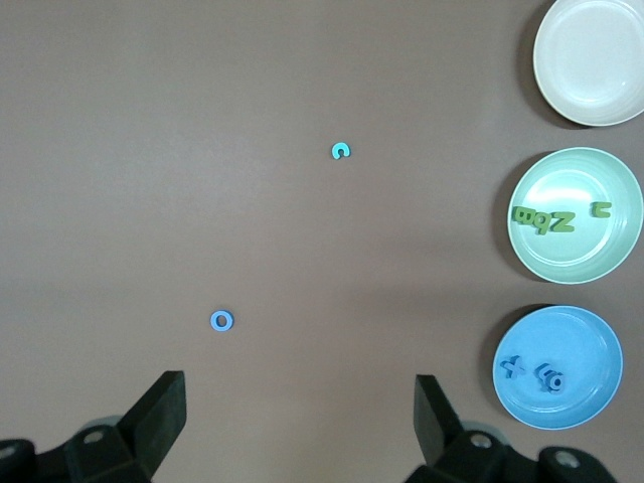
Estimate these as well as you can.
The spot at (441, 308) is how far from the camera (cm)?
Depth: 60.1 cm.

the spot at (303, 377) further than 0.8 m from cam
no

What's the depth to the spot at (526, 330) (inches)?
Somewhere near 23.4 in.

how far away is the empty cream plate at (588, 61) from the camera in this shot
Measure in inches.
Its depth is about 21.9 in.

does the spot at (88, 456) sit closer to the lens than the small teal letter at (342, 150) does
yes

